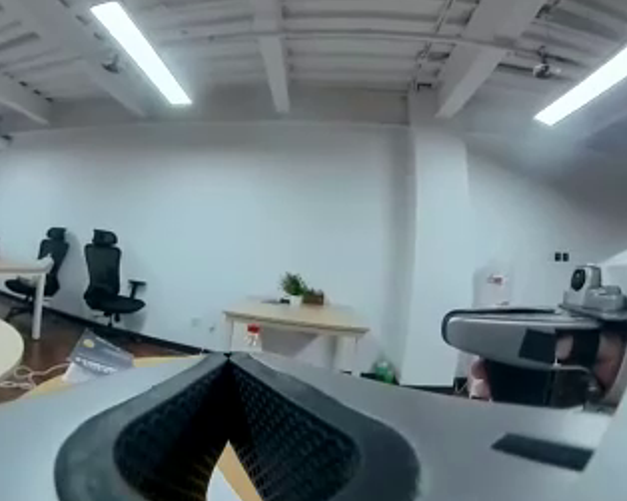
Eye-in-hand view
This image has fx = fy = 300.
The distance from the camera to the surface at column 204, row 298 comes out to three hundred two centimetres.
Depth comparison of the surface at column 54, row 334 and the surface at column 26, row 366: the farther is the surface at column 54, row 334.
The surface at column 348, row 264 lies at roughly three hundred eleven centimetres from the camera.
